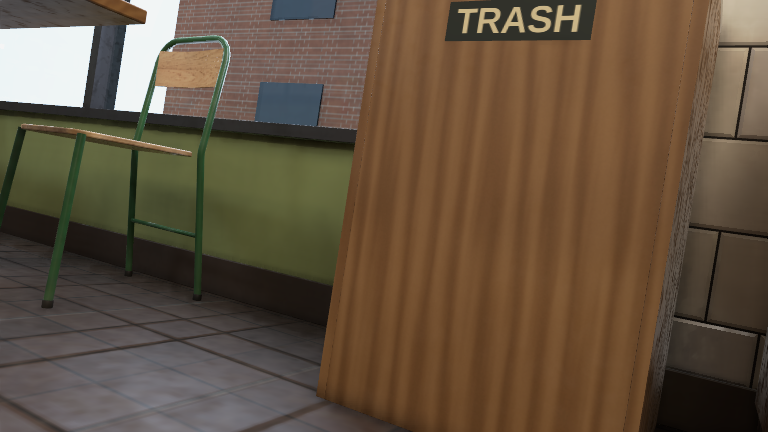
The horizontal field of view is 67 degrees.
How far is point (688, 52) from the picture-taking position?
838 mm

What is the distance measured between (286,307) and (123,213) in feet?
2.86

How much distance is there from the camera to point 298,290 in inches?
70.35

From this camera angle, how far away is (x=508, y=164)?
95.9 cm

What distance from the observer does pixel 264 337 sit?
1.50 metres

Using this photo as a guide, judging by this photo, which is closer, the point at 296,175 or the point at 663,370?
the point at 663,370

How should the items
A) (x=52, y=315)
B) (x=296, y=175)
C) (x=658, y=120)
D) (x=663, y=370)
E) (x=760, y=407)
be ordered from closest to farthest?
(x=658, y=120) → (x=760, y=407) → (x=663, y=370) → (x=52, y=315) → (x=296, y=175)

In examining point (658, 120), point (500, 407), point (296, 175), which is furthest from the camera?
point (296, 175)

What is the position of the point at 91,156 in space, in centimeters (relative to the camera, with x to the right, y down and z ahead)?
(-118.4, -24.1, 235.9)

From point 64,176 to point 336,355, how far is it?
1881 mm

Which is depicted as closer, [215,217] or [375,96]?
[375,96]

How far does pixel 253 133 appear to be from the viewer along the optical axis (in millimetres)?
1897

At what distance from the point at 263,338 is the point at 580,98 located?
0.98 m

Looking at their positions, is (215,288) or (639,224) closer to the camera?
(639,224)

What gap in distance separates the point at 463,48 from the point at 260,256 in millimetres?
1109

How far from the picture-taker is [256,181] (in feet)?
6.28

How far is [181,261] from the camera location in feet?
6.72

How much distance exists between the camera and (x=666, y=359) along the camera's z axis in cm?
125.7

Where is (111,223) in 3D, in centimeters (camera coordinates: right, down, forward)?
(-106.1, 2.9, 226.9)

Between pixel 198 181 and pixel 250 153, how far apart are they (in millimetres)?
222

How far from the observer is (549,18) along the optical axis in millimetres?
941

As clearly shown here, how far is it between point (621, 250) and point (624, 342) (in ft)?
0.44

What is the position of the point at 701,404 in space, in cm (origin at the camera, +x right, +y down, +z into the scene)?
(67.6, 40.1, 124.1)
